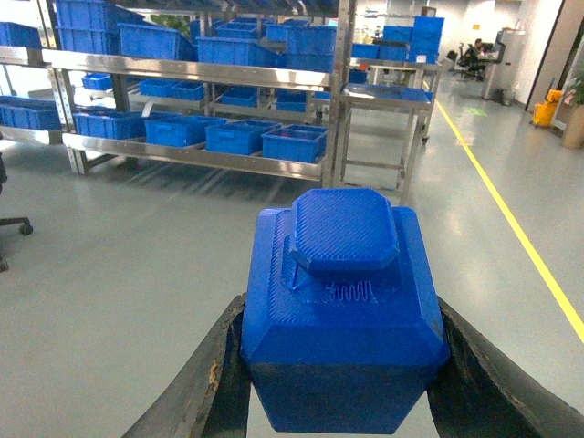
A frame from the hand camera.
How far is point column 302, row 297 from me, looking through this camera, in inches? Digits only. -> 3.0
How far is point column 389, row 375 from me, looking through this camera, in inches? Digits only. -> 3.1
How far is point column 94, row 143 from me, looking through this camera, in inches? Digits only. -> 97.4
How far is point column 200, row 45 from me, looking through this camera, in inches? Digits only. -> 82.5
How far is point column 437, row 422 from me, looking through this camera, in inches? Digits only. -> 3.0
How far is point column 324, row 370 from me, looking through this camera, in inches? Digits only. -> 3.0
